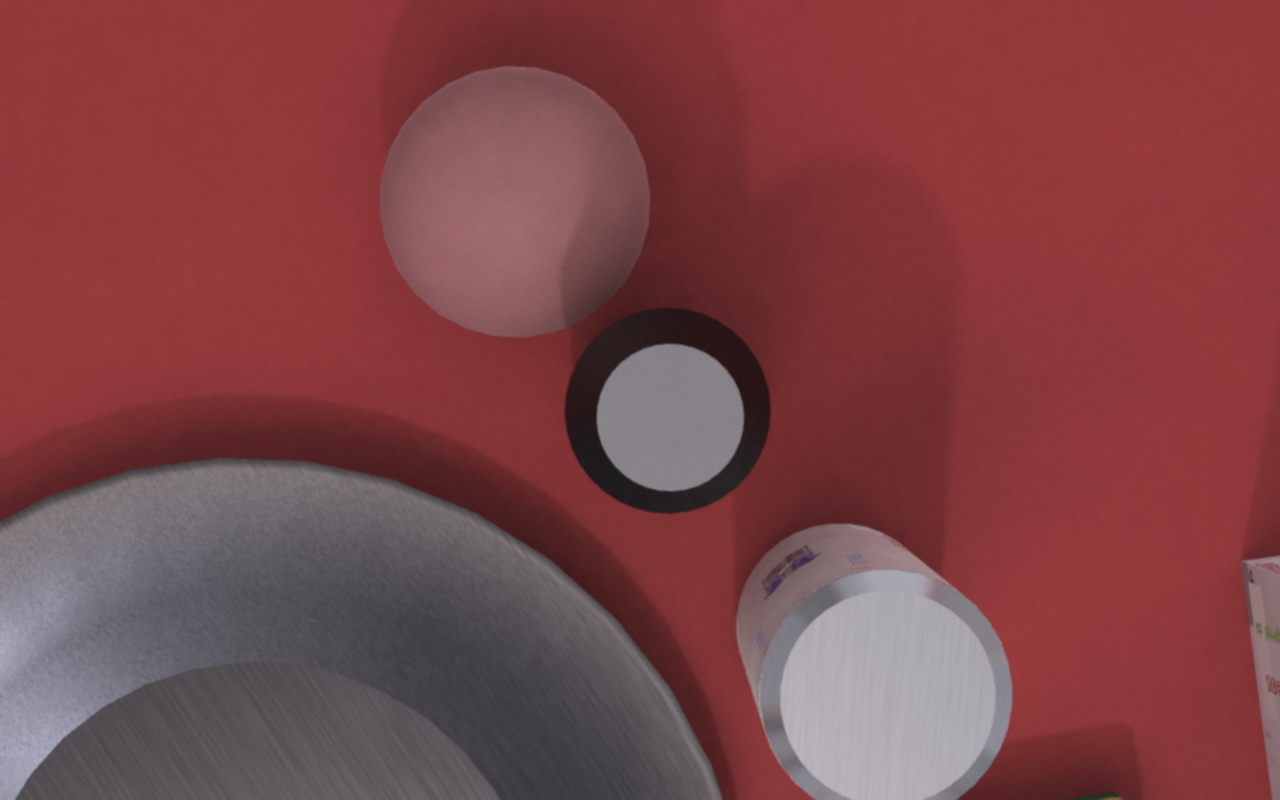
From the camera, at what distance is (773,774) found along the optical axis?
661 millimetres

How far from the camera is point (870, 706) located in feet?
1.725

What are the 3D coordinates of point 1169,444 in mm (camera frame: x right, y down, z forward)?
(138, 12, 659)

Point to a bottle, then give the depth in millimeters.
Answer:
(667, 410), 515 millimeters

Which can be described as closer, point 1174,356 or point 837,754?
point 837,754

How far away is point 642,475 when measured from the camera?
1.690ft

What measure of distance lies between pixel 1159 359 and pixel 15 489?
0.986 ft

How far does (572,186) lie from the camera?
0.594 m

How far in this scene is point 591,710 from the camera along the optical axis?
644mm

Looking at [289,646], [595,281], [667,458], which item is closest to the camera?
[667,458]

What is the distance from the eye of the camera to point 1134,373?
0.658 meters

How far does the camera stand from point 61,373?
658 millimetres

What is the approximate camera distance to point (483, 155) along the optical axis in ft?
1.941

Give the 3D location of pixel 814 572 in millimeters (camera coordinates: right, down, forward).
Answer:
(39, 38, 558)

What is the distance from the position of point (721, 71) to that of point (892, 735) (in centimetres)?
20.5

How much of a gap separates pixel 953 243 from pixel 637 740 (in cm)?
15.2

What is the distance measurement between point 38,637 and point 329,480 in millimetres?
87

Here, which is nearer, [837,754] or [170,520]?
[837,754]
